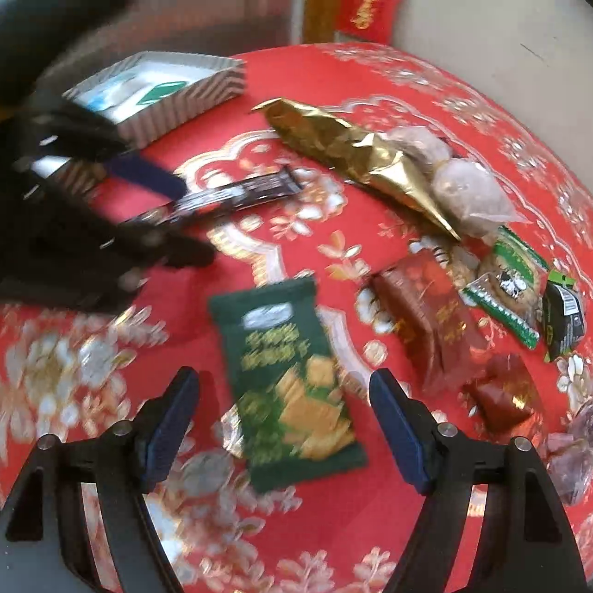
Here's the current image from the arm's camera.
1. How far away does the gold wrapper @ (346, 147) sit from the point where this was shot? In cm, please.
Somewhere near 16.6 centimeters.
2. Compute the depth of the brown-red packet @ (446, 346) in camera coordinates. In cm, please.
About 12.3 centimeters.
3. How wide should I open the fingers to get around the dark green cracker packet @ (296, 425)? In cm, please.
About 4.6 centimeters, judging by the image.
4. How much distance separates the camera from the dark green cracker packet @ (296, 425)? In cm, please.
11.5 centimeters or so.
